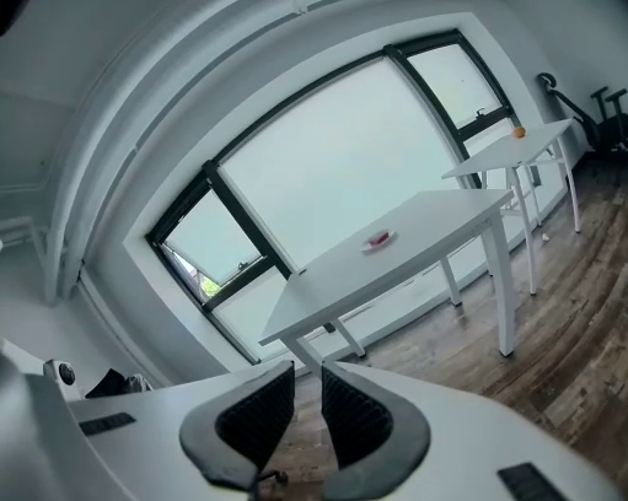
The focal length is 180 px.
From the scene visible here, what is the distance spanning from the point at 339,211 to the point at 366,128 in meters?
0.637

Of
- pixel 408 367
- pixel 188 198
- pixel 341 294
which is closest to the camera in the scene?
pixel 341 294

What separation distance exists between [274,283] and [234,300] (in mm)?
434

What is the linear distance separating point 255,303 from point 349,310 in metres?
1.223

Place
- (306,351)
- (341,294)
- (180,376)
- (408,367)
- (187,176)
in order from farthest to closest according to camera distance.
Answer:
(180,376) > (187,176) > (408,367) > (306,351) > (341,294)

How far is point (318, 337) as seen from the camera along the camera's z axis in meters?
1.511

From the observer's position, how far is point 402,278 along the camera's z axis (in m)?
0.454

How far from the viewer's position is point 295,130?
1.211 m

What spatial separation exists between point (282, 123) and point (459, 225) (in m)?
1.298

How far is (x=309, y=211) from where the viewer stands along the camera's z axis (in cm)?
134.4

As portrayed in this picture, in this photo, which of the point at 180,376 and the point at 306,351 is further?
the point at 180,376

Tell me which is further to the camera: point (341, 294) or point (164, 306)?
point (164, 306)

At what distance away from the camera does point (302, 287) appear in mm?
744

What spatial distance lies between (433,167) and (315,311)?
4.621 feet

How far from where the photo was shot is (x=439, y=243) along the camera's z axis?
1.362 ft

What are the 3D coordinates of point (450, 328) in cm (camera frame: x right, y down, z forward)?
(81.7, 44.5, 91.0)

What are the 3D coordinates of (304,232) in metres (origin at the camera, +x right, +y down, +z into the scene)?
(-0.073, -0.133, 1.379)

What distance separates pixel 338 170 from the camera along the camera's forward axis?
1.268m

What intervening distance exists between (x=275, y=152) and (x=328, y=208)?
55.2 centimetres

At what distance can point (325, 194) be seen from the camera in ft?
4.300

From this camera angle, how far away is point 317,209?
52.64 inches

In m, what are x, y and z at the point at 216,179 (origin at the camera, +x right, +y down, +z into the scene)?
(-0.689, -0.519, 1.209)

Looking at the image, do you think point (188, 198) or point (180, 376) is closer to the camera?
point (188, 198)
